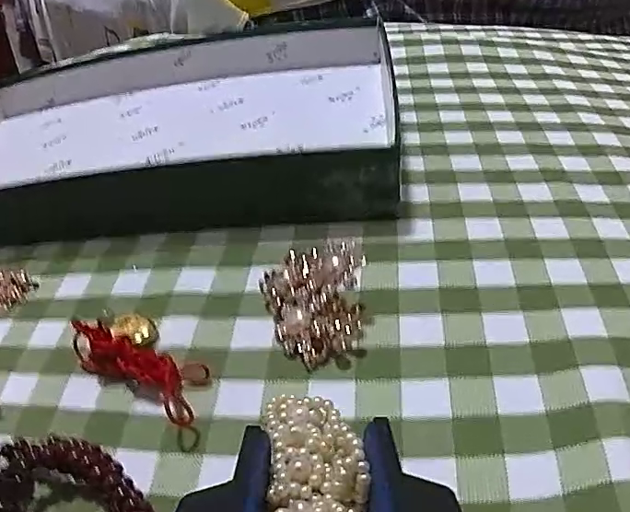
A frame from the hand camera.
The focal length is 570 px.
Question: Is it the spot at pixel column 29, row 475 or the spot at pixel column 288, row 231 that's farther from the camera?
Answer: The more distant is the spot at pixel column 288, row 231.

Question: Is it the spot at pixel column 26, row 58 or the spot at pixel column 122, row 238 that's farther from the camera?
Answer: The more distant is the spot at pixel column 26, row 58.

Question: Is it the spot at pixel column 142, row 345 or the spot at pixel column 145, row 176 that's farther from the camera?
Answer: The more distant is the spot at pixel column 145, row 176.

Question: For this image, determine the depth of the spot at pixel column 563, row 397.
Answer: Looks like 0.155m.

